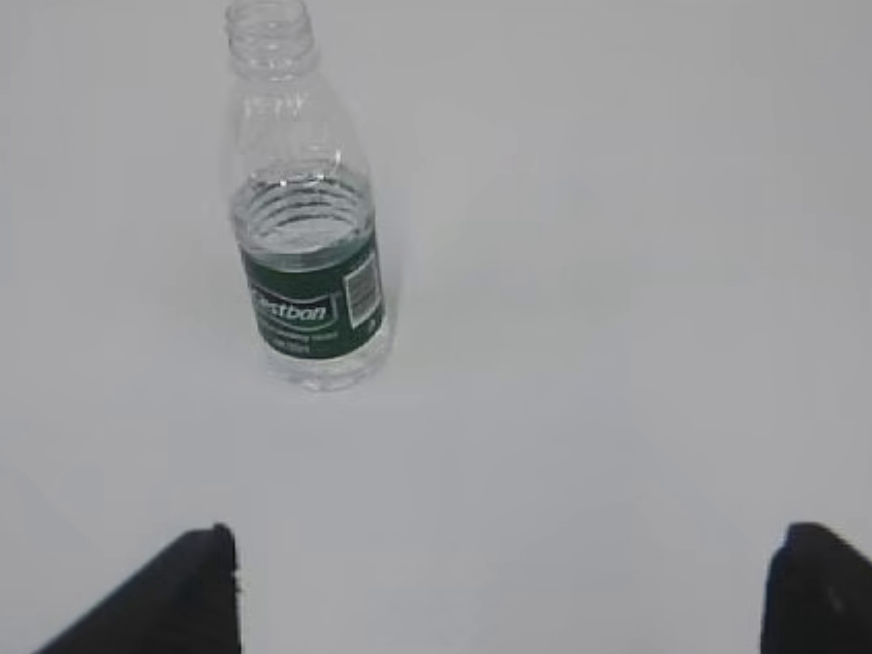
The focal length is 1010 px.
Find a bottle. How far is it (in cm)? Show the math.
Position in the image: (299, 174)
Edges: (229, 200), (370, 182)
Span in pixels = sqrt((370 - 229)^2 + (200 - 182)^2) = 142 px
Actual span: about 5.6 cm
Depth = focal length * actual span / span in pixels = 1010 * 5.6 / 142 = 39.8 cm
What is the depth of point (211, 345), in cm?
48.4
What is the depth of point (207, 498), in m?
0.425
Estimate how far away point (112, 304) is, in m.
0.502
